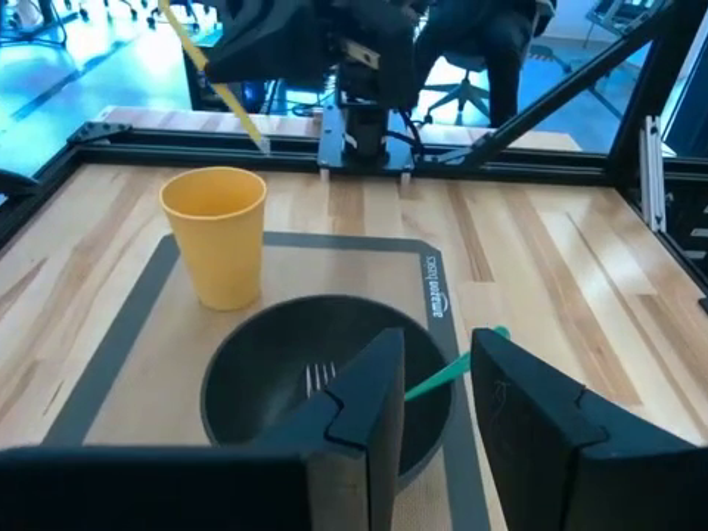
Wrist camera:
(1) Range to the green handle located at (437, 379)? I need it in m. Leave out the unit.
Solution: 0.295
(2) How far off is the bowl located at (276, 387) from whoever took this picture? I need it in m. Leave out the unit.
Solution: 0.350
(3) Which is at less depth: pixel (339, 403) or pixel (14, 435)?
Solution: pixel (339, 403)
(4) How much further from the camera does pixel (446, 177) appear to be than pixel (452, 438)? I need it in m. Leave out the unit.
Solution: 0.315
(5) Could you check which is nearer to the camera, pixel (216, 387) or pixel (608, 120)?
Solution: pixel (216, 387)
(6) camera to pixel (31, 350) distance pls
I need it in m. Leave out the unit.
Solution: 0.403
